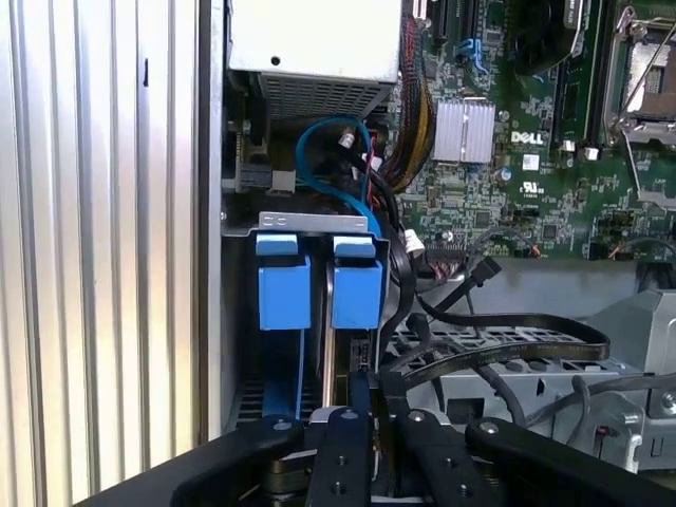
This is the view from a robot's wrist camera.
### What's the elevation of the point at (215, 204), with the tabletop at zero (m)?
Its height is 0.167 m.

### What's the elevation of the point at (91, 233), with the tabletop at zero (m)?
It's 0.000 m up.

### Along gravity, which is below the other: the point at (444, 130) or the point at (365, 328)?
It's the point at (444, 130).

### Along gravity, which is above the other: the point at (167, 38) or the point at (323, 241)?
It's the point at (323, 241).

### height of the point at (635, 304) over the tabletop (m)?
It's 0.079 m up.

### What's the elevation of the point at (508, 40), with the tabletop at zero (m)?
It's 0.020 m up.

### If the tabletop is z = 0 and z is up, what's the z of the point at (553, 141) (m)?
It's 0.021 m up.

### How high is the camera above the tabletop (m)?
The camera is at 0.322 m.

